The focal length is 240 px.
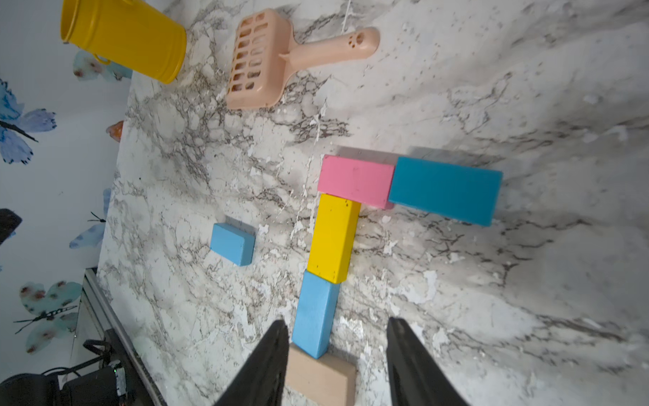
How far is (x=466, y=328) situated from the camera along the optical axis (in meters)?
0.144

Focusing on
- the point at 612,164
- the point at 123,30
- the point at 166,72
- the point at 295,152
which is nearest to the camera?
the point at 612,164

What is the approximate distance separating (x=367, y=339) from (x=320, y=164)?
0.138 metres

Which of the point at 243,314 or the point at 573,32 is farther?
the point at 243,314

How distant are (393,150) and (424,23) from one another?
8.7 cm

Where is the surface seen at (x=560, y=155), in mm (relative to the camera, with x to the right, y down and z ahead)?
(127, -24, 124)

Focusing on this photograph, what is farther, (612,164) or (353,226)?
(353,226)

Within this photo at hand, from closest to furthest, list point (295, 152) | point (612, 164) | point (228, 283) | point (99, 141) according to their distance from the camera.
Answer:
point (612, 164)
point (295, 152)
point (228, 283)
point (99, 141)

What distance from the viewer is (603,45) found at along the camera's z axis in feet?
0.382

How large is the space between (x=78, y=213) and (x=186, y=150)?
1.348ft

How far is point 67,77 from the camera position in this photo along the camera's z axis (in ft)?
1.589

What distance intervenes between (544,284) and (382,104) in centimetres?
14.6

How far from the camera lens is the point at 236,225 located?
277 mm

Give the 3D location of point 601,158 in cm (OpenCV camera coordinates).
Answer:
(14.0, -2.1, 11.5)

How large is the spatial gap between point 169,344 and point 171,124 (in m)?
0.305

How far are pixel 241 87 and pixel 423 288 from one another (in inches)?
9.71

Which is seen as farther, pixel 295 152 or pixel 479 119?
pixel 295 152

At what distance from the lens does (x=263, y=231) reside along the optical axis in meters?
0.250

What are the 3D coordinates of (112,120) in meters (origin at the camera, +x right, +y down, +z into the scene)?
(-0.477, -0.175, 0.550)

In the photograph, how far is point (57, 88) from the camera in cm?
47.9

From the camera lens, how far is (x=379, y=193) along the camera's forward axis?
16.5 cm

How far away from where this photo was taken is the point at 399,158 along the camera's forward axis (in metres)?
0.159

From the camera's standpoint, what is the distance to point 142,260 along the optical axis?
0.414 metres
